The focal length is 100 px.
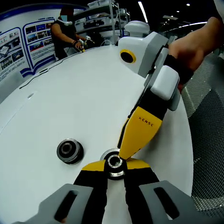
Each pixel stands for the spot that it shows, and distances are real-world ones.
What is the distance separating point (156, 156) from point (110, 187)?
0.266 ft

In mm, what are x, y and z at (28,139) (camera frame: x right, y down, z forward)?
(-209, 68, 183)

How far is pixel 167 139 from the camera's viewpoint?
0.151 m

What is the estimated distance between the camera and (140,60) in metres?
0.133

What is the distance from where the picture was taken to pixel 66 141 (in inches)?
5.98

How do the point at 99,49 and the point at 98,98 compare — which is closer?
the point at 98,98

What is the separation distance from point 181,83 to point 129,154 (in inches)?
5.31

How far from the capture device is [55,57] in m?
2.001

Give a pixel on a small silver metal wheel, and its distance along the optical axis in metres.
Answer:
(114,161), 0.126 metres

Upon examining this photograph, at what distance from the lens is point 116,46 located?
111.3 centimetres

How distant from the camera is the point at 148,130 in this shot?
85 millimetres

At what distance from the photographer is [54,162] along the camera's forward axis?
142mm

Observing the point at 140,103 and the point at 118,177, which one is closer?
the point at 140,103

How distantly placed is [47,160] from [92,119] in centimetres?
12.6

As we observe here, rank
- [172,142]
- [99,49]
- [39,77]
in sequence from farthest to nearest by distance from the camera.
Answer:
[99,49], [39,77], [172,142]

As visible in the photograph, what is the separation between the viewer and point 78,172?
13.0 cm

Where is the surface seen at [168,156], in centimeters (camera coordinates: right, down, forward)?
(8.7, 6.9, 13.0)

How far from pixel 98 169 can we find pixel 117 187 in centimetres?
5.7
